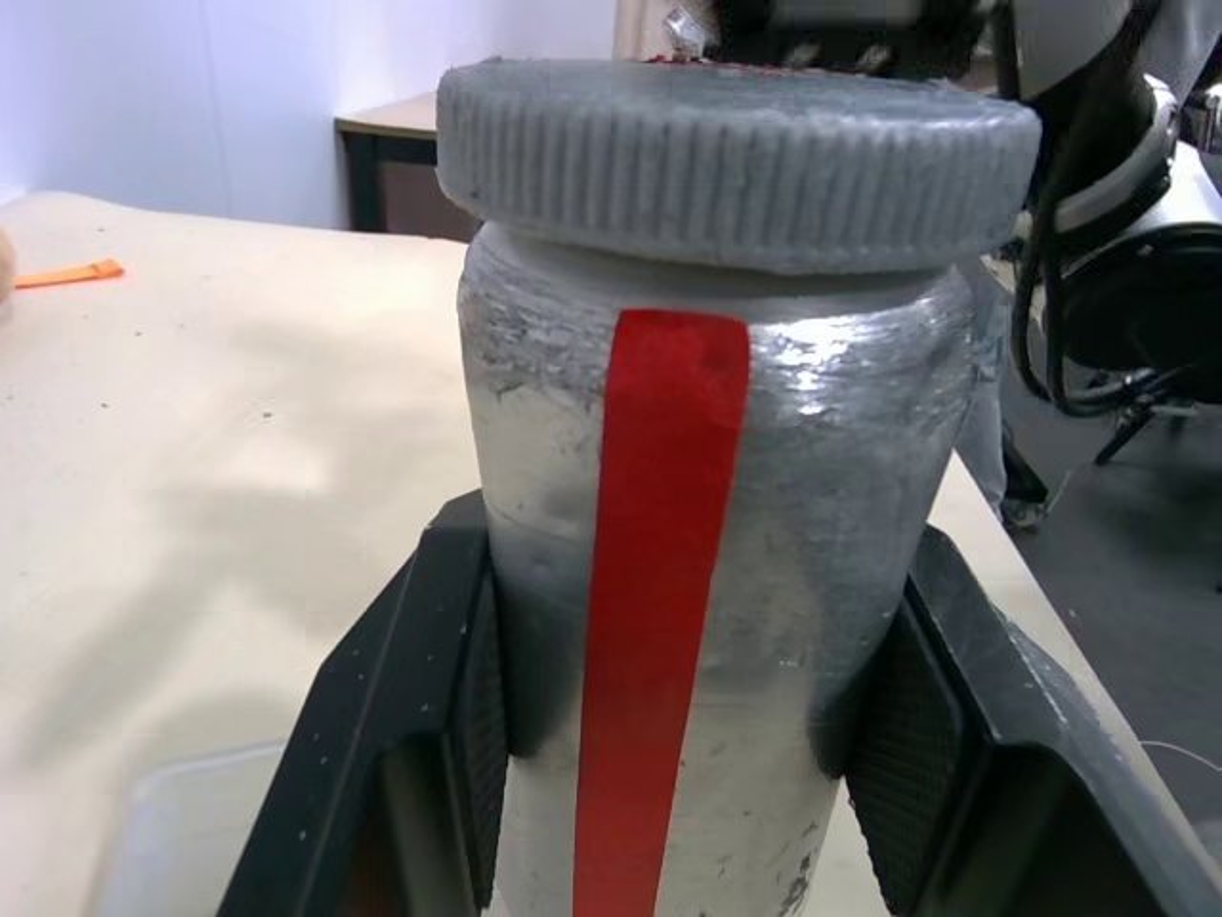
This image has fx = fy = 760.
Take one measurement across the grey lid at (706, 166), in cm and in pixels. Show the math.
True size ~ 4.7 cm
Endpoints: (439, 152), (1026, 184)
Apparent size = sqrt((1026 - 439)**2 + (184 - 152)**2) = 588 px
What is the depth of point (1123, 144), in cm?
25.3
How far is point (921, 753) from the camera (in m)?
0.065
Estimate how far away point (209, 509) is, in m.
0.327
